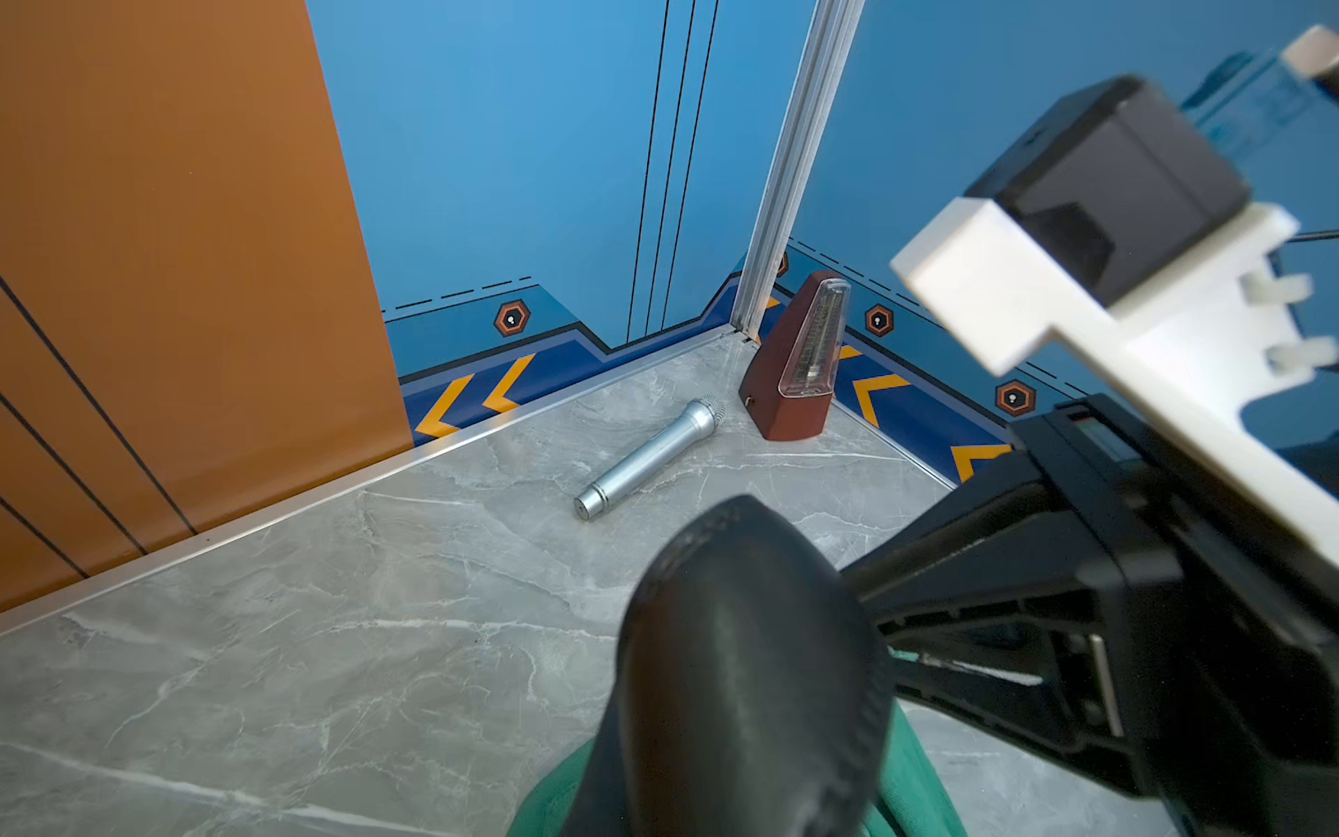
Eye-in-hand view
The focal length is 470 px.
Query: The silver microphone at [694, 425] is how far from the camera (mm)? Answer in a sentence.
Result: The z-distance from the camera to the silver microphone at [694, 425] is 583 mm.
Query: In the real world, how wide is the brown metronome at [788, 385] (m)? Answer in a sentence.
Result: The physical width of the brown metronome at [788, 385] comes out to 0.099 m.
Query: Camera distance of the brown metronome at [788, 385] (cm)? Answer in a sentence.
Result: From where the picture was taken, the brown metronome at [788, 385] is about 60.8 cm away.
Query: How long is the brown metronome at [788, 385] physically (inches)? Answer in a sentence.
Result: The length of the brown metronome at [788, 385] is about 8.2 in.
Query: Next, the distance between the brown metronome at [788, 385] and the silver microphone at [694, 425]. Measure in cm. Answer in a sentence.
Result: Going straight from the brown metronome at [788, 385] to the silver microphone at [694, 425] covers 13.5 cm.
